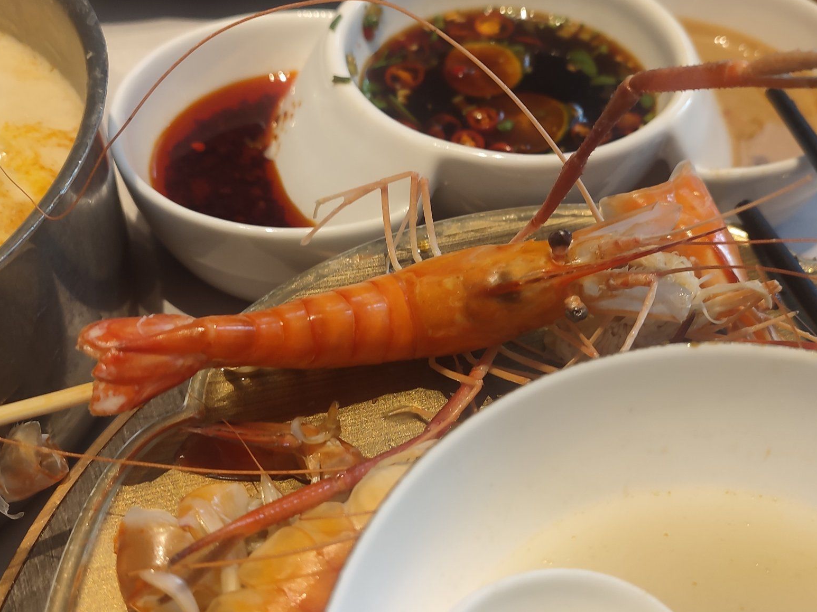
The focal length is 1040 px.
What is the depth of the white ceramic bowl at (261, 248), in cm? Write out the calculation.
Opposite edges: (207, 25), (270, 290)
True span ~ 7.8 cm
Span in pixels = sqrt((270 - 207)**2 + (290 - 25)**2) = 272 px
Distance from the camera = focal length * true span / span in pixels = 1040 * 7.8 / 272 = 29.8 cm
